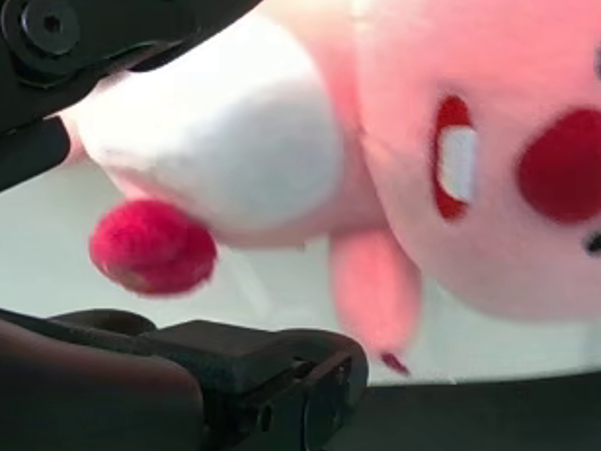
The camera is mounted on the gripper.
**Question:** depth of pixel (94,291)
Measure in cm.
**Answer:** about 40.5 cm

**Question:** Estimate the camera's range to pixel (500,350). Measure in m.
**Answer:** about 0.493 m

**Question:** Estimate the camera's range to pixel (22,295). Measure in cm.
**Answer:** about 41.0 cm

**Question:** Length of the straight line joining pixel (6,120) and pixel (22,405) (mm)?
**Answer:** about 31 mm

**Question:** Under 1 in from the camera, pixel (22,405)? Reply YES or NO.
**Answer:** NO

